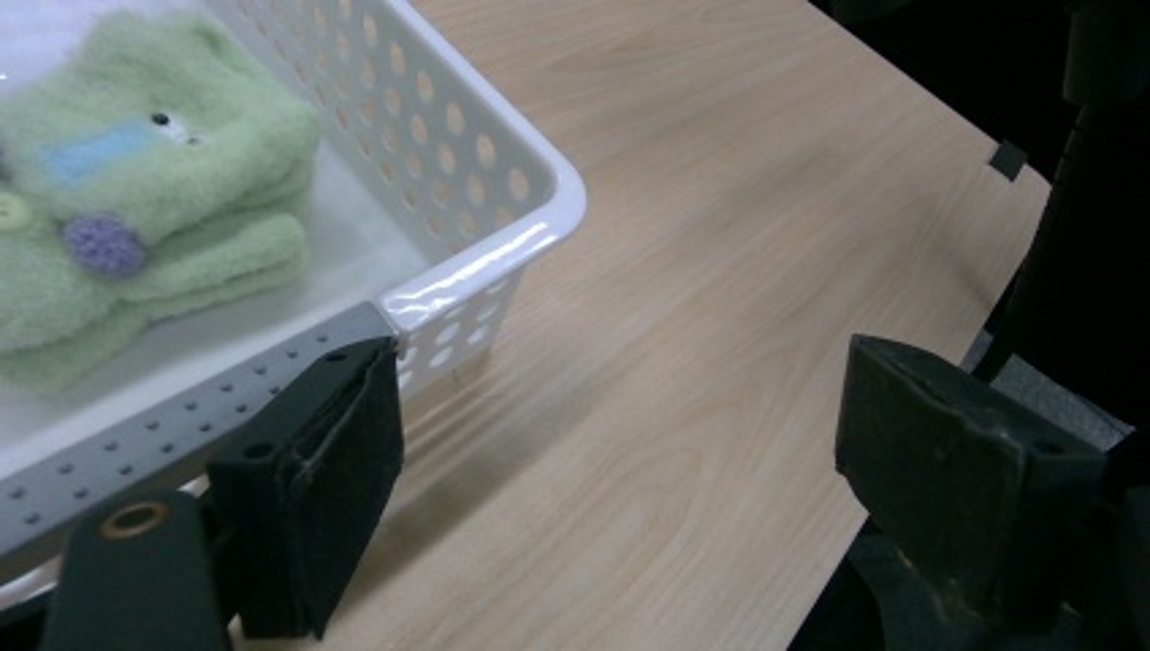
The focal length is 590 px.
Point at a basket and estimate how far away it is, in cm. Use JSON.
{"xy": [448, 191], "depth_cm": 19.3}
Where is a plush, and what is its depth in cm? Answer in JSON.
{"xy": [161, 139], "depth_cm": 17.0}
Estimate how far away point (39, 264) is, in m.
0.15
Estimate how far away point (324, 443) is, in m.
0.07
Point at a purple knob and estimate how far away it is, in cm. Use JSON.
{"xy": [107, 248], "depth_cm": 15.1}
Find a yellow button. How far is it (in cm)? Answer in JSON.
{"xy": [14, 210], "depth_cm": 15.1}
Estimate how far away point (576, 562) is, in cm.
18.3
